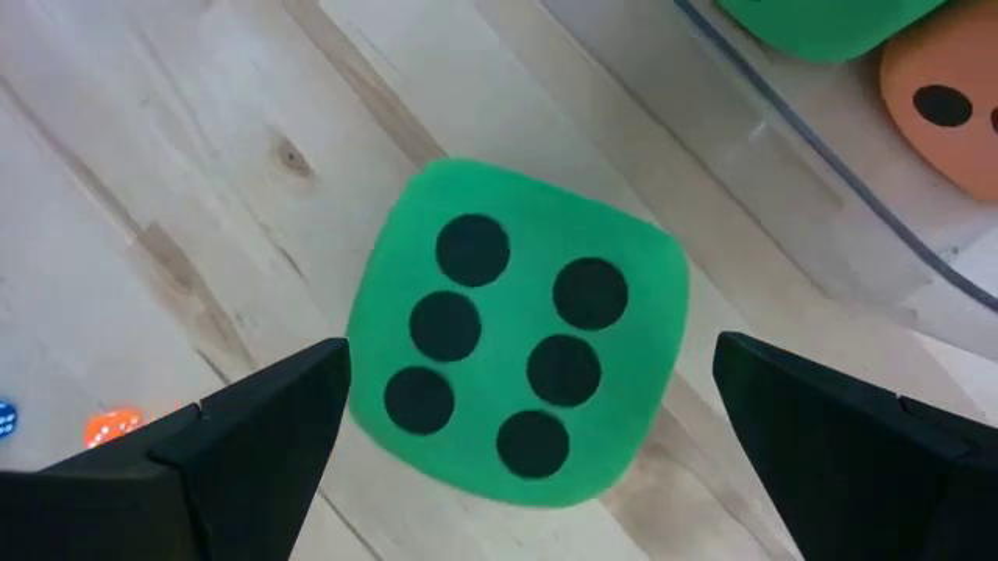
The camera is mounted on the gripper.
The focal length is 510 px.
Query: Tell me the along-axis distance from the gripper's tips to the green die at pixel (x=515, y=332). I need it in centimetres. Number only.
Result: 1.1
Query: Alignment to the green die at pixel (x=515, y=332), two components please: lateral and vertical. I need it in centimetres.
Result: 0.6 to the left, 0.3 up
